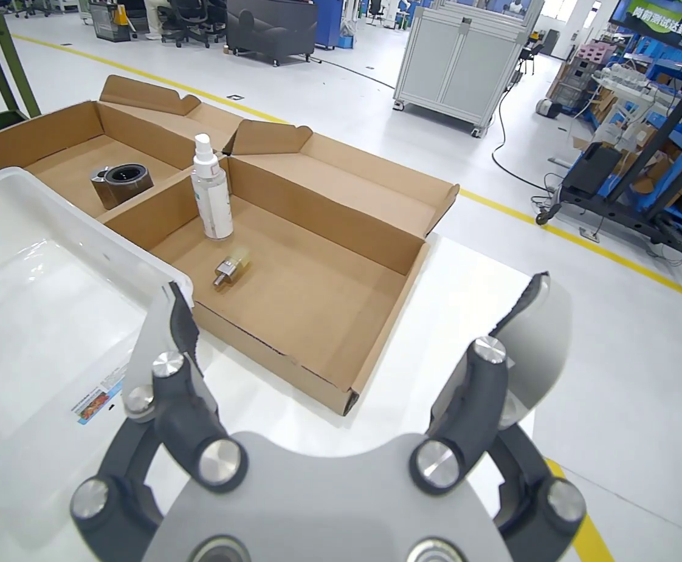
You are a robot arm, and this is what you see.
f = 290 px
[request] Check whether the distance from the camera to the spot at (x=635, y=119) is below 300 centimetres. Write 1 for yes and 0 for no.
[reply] 1
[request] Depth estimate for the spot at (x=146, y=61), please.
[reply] 276.0 centimetres
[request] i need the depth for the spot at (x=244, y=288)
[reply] 35.9 centimetres
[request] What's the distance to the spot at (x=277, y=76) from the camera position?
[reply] 299.8 centimetres
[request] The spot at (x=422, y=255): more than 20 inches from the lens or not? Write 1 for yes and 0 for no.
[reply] 0
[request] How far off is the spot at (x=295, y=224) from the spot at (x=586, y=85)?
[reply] 525.0 centimetres
